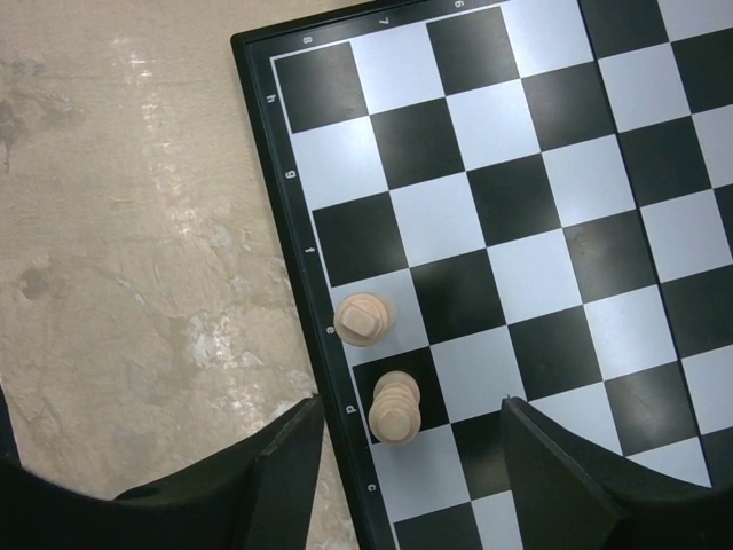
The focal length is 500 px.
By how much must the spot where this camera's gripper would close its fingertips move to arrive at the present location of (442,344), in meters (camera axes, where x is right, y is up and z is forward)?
(0.016, 0.010, 0.049)

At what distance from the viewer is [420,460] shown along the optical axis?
19.3 centimetres

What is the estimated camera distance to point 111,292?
0.732 feet

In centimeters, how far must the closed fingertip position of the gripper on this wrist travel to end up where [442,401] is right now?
5.2

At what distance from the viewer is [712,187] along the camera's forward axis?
18.8cm

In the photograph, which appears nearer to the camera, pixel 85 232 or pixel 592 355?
pixel 592 355

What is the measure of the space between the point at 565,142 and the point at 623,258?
5.2 centimetres

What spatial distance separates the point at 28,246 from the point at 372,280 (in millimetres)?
150

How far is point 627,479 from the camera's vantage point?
0.07 meters

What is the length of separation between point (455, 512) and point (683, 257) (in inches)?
5.41

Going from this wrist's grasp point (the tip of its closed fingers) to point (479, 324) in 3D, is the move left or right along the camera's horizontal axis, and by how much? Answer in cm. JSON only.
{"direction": "right", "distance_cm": 3.1}

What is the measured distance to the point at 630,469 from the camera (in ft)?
0.26

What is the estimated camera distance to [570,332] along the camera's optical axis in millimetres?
190

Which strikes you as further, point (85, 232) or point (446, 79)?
point (85, 232)

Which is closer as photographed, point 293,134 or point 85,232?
point 293,134

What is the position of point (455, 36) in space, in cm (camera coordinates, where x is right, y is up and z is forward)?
(3.6, 9.7, 20.0)

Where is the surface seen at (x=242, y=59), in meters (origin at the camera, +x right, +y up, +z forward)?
(-0.049, 0.087, 0.207)

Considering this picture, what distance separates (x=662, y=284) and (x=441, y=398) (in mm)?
100

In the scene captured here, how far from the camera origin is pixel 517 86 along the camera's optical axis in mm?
197

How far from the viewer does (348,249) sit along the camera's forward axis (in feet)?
0.65

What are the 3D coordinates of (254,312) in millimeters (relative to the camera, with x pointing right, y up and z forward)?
(-47, -16, 218)

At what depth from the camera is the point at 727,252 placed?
0.19 meters

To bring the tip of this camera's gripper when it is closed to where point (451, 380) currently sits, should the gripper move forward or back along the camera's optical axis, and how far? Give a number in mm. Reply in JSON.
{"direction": "forward", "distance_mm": 48}

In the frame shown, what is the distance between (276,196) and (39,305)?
0.374ft

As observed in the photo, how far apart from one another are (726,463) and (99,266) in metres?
0.27
